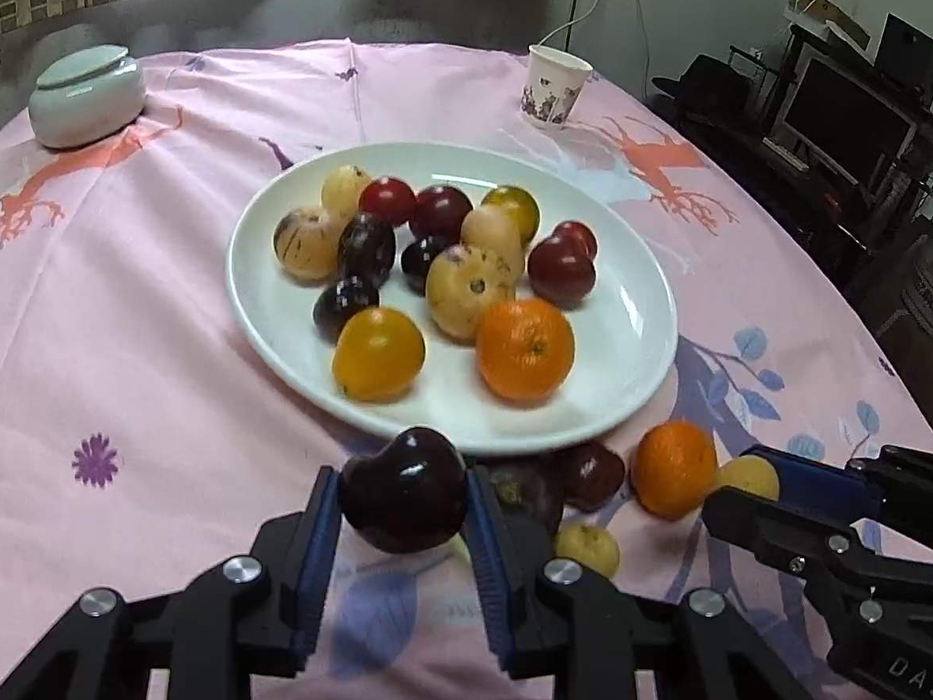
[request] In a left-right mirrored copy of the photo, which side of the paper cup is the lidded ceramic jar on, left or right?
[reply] right
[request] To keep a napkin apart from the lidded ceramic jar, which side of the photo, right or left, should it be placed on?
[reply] right
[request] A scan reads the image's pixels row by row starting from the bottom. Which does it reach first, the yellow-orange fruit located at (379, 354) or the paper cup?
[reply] the yellow-orange fruit
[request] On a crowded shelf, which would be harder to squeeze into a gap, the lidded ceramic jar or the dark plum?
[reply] the lidded ceramic jar
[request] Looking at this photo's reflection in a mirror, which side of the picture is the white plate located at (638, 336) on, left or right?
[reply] left
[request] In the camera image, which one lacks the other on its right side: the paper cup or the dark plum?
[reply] the paper cup
